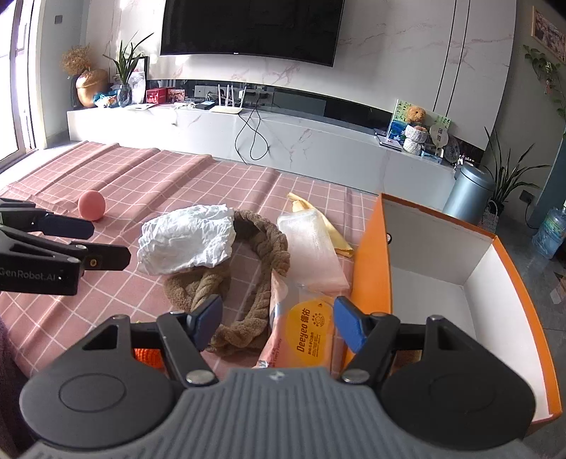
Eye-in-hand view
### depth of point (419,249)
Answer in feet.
1.2 feet

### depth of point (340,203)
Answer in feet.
1.8 feet

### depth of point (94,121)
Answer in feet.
5.5 feet

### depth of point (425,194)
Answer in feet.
4.9 feet

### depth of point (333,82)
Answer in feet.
4.8 feet

